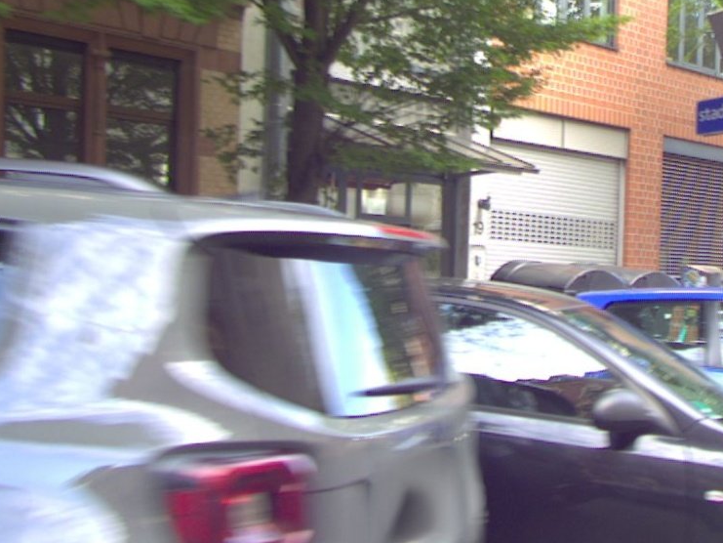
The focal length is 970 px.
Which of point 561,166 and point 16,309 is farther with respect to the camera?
point 561,166

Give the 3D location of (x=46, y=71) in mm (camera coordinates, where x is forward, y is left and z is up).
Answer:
(13613, 4153, 2562)

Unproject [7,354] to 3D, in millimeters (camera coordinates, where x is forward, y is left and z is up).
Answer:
(1943, 671, -154)

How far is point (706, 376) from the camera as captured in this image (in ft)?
16.6

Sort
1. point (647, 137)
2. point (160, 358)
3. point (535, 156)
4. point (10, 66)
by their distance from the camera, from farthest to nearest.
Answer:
1. point (647, 137)
2. point (535, 156)
3. point (10, 66)
4. point (160, 358)

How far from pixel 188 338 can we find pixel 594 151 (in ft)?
49.3

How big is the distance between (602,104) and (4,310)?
15044mm

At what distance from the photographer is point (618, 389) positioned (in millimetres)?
3444

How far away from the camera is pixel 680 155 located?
56.3ft

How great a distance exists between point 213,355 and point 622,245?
1531 cm

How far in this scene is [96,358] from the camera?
192 centimetres

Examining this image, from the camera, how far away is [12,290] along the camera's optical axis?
1.99 meters

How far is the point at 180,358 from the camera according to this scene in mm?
1872

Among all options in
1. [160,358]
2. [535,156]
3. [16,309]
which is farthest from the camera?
[535,156]

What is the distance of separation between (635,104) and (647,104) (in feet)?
0.99

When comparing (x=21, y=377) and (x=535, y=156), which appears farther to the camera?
(x=535, y=156)

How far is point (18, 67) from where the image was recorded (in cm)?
1350

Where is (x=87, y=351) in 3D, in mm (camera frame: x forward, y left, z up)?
(1935, 521, -149)

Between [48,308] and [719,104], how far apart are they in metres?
7.24

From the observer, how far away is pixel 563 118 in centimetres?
1564

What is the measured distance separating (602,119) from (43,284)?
49.0 ft

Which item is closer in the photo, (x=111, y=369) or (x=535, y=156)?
(x=111, y=369)

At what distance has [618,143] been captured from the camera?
1631 centimetres
